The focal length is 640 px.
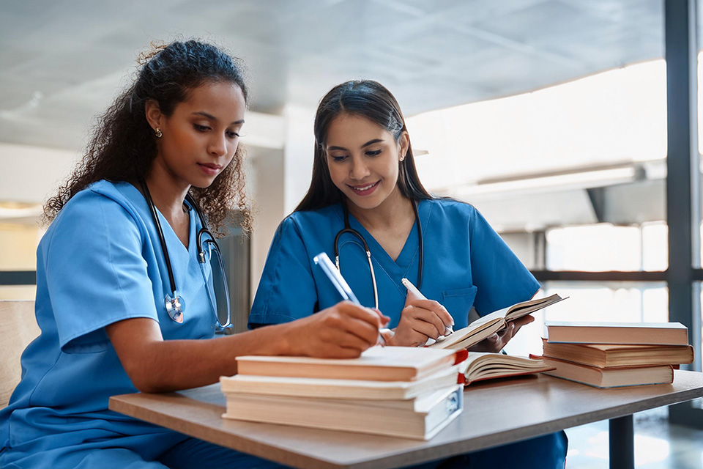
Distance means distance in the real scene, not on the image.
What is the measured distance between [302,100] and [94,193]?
16.8ft

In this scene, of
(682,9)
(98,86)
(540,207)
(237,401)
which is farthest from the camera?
(540,207)

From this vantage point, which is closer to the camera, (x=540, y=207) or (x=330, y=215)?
(x=330, y=215)

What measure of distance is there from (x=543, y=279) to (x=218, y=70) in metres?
2.55

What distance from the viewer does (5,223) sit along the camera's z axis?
5660mm

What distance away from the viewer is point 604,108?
19.3 feet

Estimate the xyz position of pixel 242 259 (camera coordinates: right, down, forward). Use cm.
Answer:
(-110, 26, 652)

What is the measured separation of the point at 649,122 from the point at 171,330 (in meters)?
6.06

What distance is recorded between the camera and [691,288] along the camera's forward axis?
9.43ft

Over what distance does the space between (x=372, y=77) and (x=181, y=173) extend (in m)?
4.31

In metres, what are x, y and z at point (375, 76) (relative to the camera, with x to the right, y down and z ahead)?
(0.20, -1.30, 5.27)

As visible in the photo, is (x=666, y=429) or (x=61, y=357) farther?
(x=666, y=429)

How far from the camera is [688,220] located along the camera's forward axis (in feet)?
9.50

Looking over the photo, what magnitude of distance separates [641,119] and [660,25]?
2.14 metres

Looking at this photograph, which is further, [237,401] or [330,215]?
[330,215]

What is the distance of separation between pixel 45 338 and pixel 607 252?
7.74 m

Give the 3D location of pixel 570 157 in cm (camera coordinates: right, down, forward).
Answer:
(270, -94, 791)

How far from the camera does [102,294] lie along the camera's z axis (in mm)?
885

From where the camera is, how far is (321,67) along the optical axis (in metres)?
5.14

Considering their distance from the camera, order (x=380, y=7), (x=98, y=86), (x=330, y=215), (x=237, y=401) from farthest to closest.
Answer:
1. (x=98, y=86)
2. (x=380, y=7)
3. (x=330, y=215)
4. (x=237, y=401)

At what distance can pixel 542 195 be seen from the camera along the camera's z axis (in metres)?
9.20

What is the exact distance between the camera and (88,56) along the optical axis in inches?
177

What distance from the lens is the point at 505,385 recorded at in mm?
983
